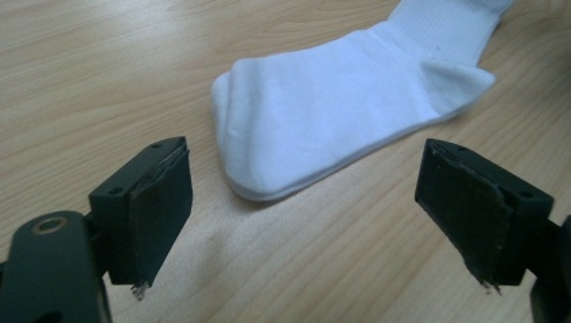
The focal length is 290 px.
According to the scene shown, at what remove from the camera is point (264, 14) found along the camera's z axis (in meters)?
0.220

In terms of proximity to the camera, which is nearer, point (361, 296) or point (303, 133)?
point (361, 296)

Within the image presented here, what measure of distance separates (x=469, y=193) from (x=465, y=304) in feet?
0.324

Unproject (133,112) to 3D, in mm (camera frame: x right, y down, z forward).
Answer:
(-88, -29, 168)

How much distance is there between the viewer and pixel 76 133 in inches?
6.21

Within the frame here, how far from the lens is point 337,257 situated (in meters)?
0.145

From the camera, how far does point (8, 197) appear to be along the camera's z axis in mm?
139

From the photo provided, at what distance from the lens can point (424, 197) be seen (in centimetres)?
9.8

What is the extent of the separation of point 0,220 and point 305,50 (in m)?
0.189

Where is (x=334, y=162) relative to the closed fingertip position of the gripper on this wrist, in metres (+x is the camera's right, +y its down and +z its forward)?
(0.022, 0.005, 0.055)

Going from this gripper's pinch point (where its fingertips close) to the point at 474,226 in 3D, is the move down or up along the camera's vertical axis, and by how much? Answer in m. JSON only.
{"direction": "down", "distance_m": 0.022}

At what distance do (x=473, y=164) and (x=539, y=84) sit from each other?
21.5 cm

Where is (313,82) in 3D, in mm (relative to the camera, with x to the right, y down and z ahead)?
(18, -51, 189)

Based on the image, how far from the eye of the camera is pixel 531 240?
0.067 m

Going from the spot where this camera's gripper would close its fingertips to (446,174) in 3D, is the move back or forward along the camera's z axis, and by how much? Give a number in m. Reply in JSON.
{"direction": "back", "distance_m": 0.021}

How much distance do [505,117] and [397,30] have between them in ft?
0.322

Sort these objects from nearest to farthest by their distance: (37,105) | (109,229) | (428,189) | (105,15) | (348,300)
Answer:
(109,229)
(428,189)
(348,300)
(37,105)
(105,15)

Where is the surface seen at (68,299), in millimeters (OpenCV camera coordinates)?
(-36, 23, 48)

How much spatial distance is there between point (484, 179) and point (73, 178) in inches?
6.84

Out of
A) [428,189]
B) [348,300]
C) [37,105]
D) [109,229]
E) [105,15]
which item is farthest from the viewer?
[105,15]

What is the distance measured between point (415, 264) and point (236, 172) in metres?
0.103

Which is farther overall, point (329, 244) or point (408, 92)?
point (408, 92)

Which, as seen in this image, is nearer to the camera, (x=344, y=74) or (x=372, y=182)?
(x=372, y=182)

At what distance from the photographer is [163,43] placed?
195 mm

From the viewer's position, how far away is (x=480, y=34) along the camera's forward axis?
0.228 m

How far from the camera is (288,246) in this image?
145mm

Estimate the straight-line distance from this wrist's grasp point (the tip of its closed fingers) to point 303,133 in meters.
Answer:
0.066
